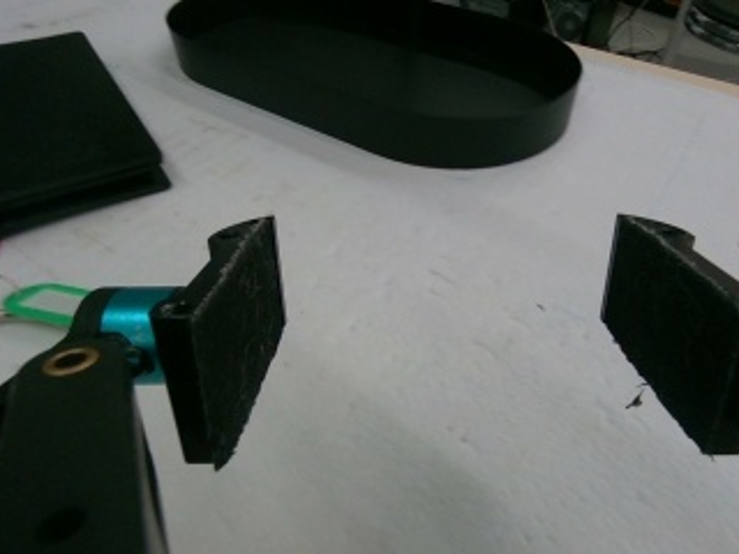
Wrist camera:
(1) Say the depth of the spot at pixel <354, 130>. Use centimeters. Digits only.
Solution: 27.4
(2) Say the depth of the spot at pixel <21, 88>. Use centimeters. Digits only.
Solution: 30.2
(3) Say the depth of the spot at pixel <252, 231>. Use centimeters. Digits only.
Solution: 9.9
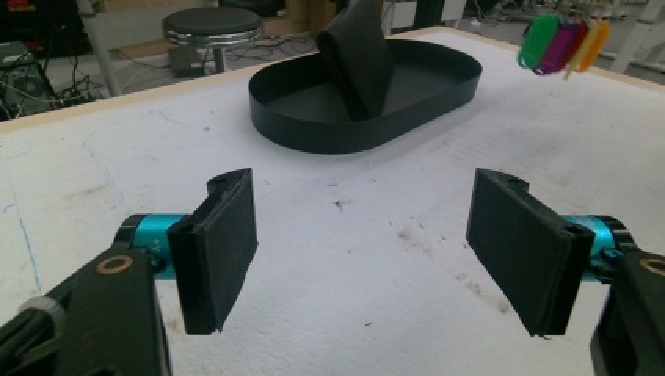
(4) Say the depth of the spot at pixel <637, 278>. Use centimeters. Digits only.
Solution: 6.1
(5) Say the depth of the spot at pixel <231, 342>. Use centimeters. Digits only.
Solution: 16.3
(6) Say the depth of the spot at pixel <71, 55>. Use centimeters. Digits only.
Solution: 191.8
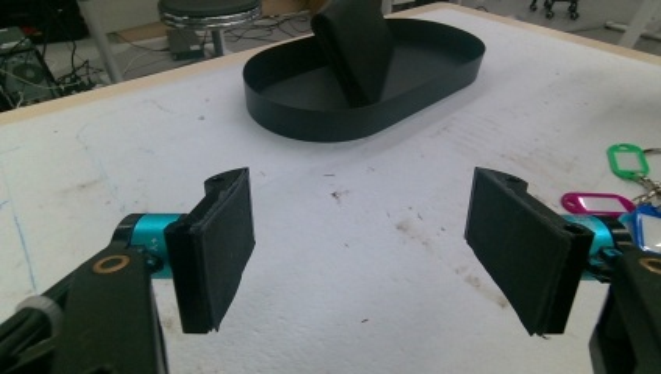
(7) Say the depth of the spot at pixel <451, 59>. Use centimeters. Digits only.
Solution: 42.2
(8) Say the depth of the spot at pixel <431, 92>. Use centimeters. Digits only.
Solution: 32.4
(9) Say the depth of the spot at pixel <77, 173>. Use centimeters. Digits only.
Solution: 24.8
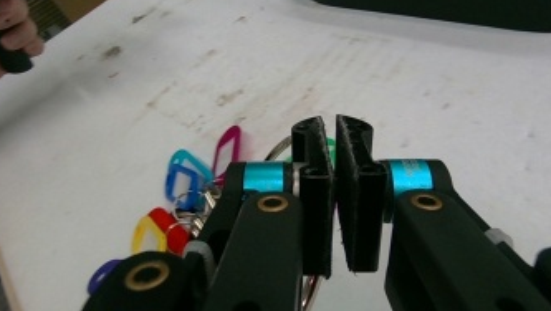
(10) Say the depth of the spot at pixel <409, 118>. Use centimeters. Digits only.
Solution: 19.0
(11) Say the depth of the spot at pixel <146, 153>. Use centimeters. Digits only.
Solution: 25.8
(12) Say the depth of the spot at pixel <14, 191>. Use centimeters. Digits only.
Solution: 29.1
